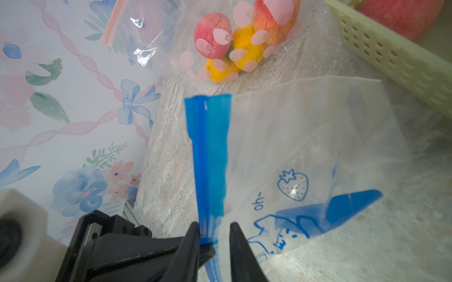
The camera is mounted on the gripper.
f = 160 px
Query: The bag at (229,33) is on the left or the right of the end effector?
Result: Right
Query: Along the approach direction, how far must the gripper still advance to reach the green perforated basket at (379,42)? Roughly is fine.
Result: 11 centimeters
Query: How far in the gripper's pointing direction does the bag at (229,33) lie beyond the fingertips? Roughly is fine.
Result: 19 centimeters
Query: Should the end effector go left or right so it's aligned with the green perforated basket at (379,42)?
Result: Right
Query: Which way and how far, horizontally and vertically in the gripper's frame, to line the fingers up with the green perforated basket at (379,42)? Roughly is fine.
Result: Right 15 centimeters, up 10 centimeters
